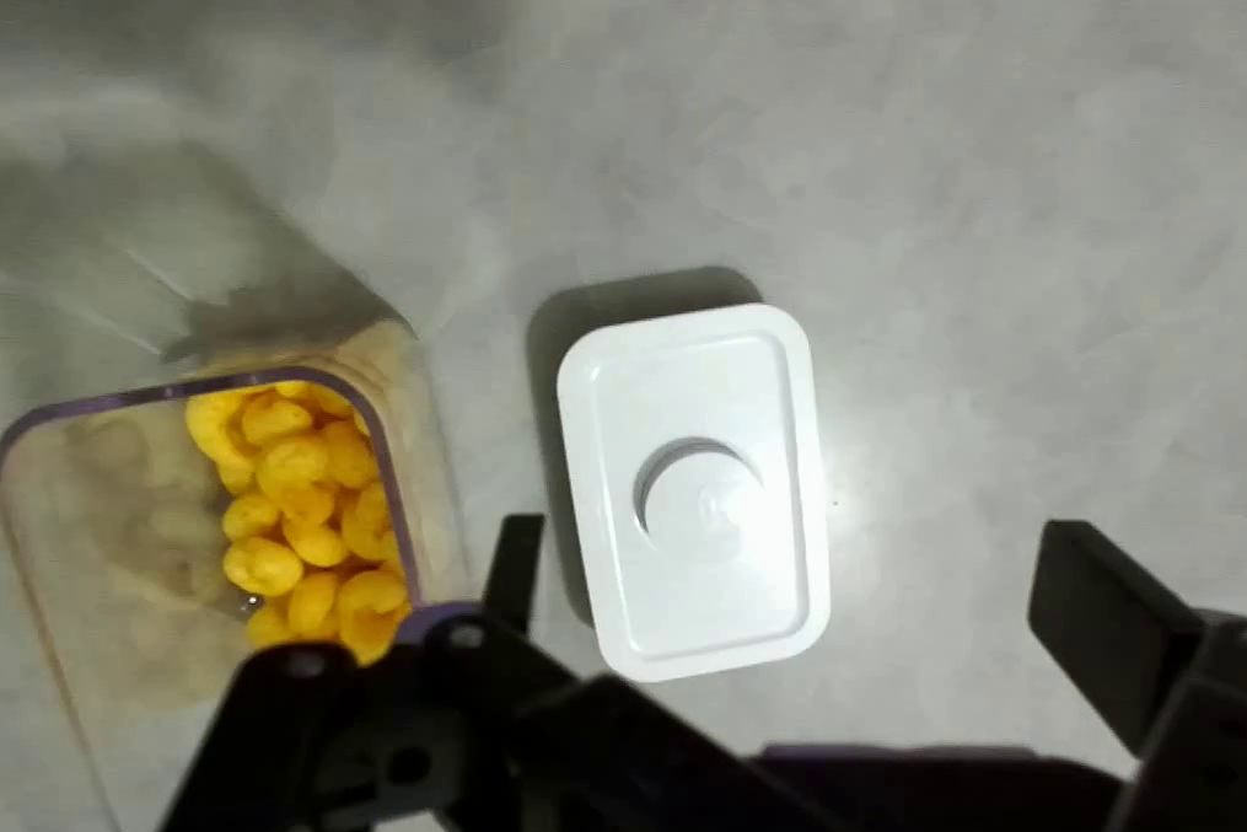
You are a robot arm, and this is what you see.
depth reading for the lid: 0.43 meters
the lid physical width: 0.11 meters
